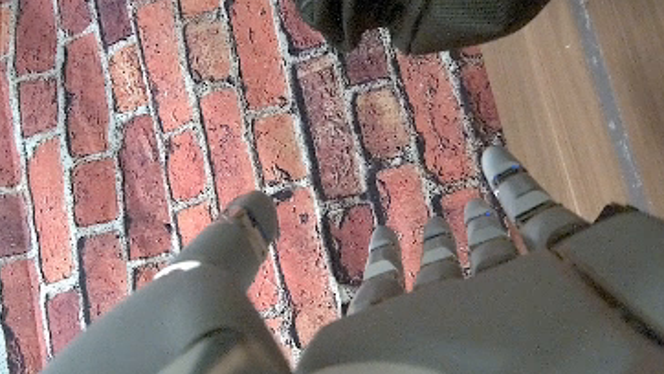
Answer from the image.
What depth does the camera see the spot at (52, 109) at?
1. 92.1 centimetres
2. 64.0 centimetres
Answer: 2
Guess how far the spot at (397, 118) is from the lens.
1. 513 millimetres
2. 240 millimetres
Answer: 1
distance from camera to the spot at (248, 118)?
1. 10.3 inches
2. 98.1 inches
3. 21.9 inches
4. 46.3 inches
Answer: 3
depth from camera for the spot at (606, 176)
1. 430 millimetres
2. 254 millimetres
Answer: 2
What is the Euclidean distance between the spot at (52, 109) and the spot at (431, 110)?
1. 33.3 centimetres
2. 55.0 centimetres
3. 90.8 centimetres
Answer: 2
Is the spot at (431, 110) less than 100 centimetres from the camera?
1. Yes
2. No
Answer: 1
